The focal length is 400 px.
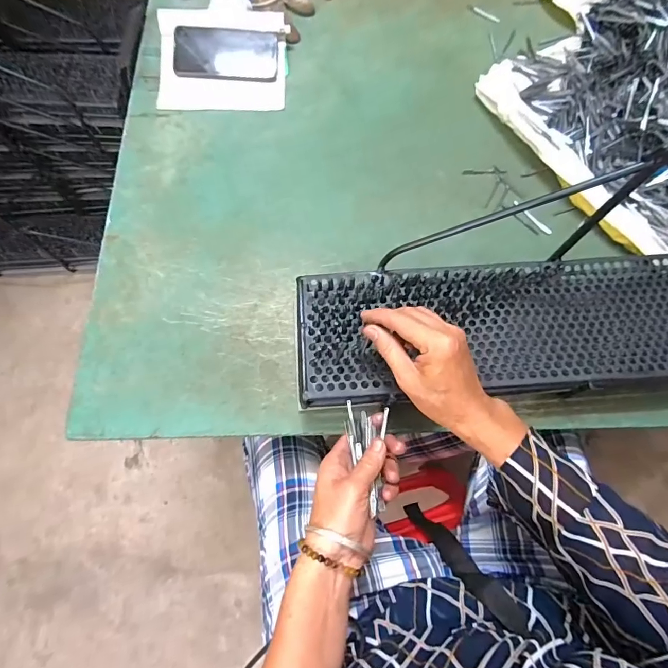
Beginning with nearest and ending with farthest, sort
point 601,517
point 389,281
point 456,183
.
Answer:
point 601,517 → point 389,281 → point 456,183

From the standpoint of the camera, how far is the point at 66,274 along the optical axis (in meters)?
1.25

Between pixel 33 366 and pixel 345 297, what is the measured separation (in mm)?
1170

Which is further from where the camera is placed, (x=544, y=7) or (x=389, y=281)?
(x=544, y=7)

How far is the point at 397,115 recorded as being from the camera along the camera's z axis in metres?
0.62

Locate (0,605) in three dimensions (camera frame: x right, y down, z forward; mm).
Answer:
(-772, 630, 925)

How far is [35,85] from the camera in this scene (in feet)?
2.89

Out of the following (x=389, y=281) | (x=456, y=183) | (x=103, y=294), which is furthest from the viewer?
(x=456, y=183)

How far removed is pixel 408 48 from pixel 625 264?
0.50m

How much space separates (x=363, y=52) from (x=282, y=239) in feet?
1.25

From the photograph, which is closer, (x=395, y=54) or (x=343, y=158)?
(x=343, y=158)

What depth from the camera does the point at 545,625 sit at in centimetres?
35.5

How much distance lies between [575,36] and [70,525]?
148.0cm

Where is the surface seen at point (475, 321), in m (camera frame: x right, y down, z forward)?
(0.155, -0.014, 0.439)

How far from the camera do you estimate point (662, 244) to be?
0.52 m

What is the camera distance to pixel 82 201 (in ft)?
3.90

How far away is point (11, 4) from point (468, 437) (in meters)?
1.41

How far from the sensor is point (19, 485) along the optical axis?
1063 millimetres

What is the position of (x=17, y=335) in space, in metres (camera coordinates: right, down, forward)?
(-0.949, 0.004, 1.198)

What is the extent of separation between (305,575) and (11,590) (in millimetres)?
1042

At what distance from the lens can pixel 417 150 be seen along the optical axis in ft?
1.99

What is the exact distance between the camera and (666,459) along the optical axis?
1074 mm

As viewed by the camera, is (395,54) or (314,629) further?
(395,54)
